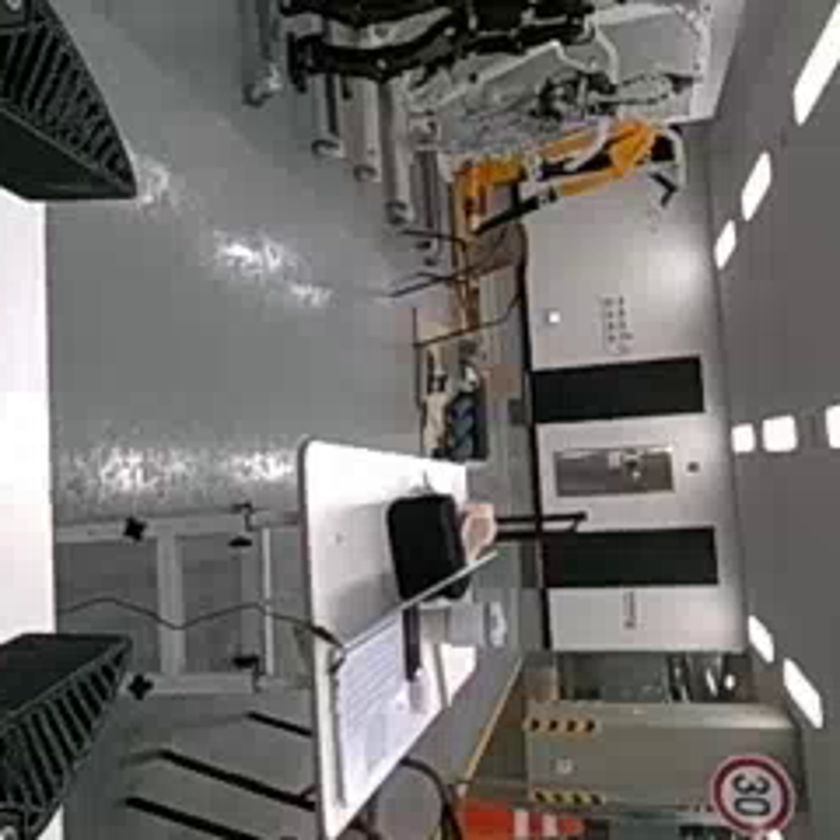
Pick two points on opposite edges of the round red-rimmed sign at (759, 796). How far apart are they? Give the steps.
Physical span ≈ 44.7 cm
Edge pixels: (712, 796), (792, 796)
Apparent span = 792 - 712 = 80 px
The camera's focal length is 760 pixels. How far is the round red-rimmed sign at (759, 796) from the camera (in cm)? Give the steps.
Distance from the camera = focal length × physical span / apparent span = 760 × 44.7 / 80 = 424.6 cm
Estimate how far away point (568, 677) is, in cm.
900.2
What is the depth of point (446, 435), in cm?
524.7
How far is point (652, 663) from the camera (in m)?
8.765
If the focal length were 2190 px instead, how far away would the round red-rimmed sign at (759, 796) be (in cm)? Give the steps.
Distance from the camera = focal length × physical span / apparent span = 2190 × 44.7 / 80 = 1223.7 cm
